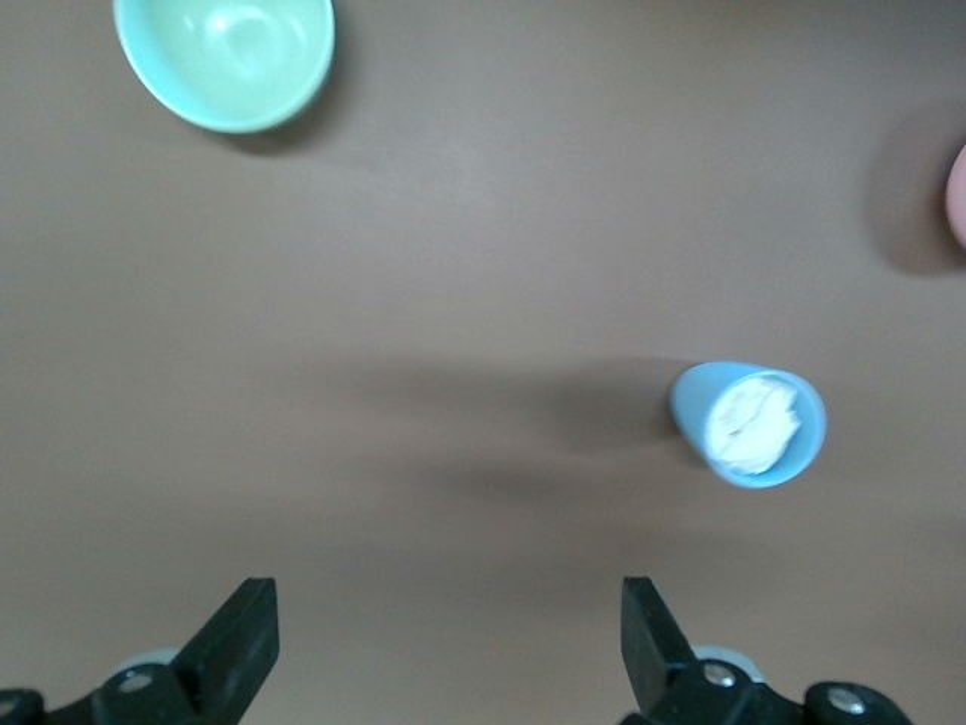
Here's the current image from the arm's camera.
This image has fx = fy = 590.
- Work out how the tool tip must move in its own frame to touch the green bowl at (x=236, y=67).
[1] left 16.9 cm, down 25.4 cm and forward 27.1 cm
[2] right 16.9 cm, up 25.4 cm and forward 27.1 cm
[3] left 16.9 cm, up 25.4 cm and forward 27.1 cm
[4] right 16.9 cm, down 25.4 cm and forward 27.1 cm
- [3]
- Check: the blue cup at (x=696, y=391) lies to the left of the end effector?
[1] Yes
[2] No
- [2]
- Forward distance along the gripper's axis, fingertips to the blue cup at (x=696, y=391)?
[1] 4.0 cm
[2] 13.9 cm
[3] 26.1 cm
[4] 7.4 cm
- [3]
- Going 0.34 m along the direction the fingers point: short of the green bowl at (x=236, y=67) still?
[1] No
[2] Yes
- [1]
